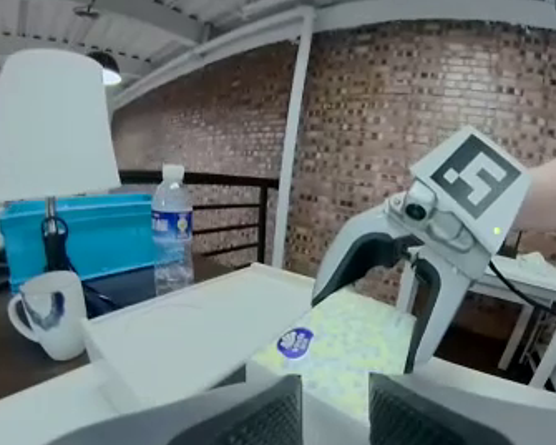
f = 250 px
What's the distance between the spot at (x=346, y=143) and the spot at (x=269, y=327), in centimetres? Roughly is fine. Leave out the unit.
186
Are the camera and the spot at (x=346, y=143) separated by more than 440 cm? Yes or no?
no
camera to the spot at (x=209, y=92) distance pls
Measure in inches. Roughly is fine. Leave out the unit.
113
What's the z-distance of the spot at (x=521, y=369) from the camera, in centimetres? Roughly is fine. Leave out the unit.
92
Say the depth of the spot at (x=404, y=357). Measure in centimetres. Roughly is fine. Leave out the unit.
15
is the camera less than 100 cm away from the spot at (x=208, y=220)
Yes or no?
no
